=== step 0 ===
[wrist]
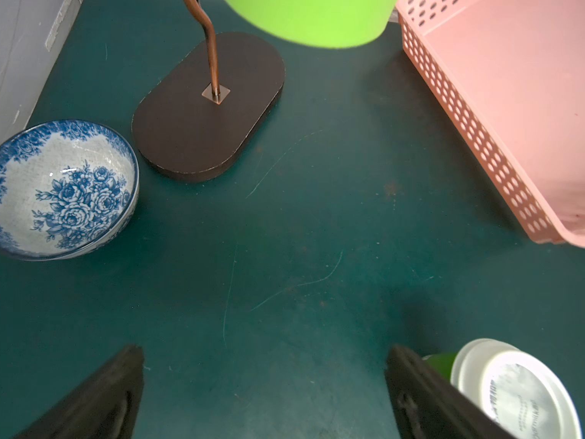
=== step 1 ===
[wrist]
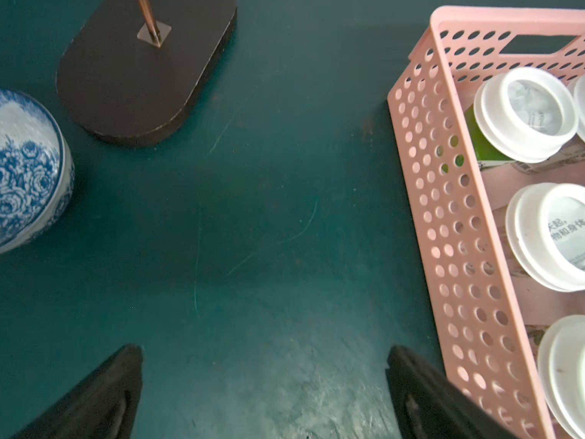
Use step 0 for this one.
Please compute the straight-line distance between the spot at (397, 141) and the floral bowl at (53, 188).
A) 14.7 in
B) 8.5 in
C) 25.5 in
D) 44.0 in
A) 14.7 in
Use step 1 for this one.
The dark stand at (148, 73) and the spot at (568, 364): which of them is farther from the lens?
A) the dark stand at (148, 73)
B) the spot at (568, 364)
A) the dark stand at (148, 73)
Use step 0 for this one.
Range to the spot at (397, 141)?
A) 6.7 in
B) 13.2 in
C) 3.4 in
B) 13.2 in
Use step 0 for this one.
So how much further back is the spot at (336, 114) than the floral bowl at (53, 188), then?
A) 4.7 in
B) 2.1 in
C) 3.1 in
A) 4.7 in
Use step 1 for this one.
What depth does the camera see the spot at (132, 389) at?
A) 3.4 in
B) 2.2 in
A) 3.4 in
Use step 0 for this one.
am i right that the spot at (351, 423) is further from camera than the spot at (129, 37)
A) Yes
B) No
B) No
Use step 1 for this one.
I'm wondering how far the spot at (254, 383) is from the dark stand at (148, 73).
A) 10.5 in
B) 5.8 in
A) 10.5 in
